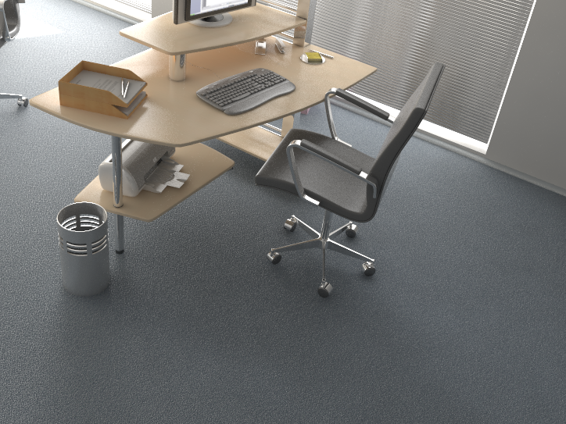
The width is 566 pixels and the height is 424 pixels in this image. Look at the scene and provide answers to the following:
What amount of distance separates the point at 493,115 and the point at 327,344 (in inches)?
81.2

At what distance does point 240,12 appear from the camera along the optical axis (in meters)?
3.61

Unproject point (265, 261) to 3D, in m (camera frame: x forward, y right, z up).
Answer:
(3.41, -0.09, -0.24)

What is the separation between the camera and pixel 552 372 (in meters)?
3.04

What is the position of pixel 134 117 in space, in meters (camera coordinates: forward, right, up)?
(2.93, -0.63, 0.40)

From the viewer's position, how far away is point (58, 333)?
9.49ft

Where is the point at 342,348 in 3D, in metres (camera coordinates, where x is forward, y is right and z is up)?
(3.01, 0.25, -0.59)

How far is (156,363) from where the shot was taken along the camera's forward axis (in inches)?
111

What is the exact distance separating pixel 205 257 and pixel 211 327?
0.46 metres

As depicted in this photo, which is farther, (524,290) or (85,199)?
(524,290)

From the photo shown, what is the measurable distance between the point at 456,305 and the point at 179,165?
4.96ft

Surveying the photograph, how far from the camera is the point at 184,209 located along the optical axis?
3.66 meters

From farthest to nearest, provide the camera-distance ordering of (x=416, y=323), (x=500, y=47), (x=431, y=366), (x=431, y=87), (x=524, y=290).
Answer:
(x=500, y=47)
(x=524, y=290)
(x=416, y=323)
(x=431, y=366)
(x=431, y=87)

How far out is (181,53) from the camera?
315 cm

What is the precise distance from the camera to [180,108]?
3.04 meters

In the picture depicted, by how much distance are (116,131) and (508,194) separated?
2.42 metres

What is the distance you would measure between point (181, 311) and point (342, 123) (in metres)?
2.02

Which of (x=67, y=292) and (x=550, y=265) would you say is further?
(x=550, y=265)

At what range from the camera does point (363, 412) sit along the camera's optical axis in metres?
2.75

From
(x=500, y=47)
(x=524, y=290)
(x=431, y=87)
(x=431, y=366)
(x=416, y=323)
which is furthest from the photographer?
(x=500, y=47)

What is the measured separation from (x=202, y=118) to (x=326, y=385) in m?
1.24

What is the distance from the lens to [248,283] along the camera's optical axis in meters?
3.27

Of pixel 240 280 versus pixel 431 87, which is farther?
pixel 240 280
